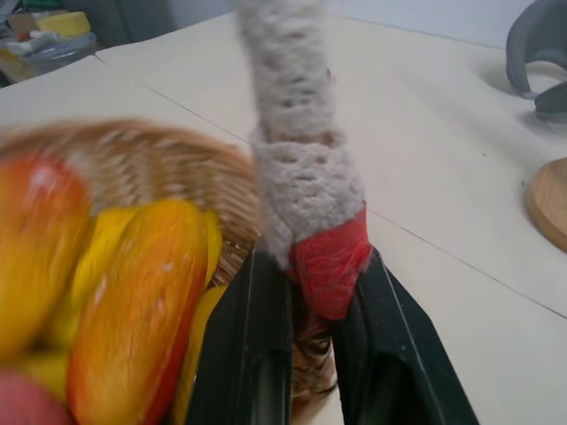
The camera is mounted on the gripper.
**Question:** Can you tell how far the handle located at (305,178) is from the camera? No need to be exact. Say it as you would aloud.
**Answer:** Six centimetres

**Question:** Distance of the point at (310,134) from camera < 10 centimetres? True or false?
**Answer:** True

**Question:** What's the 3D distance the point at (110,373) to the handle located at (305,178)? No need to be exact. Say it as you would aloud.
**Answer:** Eleven centimetres

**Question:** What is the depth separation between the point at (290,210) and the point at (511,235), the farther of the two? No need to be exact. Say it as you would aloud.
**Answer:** Twenty-one centimetres

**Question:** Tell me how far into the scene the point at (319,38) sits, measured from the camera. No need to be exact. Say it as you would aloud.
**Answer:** Six centimetres

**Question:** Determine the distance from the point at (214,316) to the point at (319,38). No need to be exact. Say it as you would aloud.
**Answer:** Five centimetres

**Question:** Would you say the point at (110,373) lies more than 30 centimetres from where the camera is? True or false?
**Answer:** False

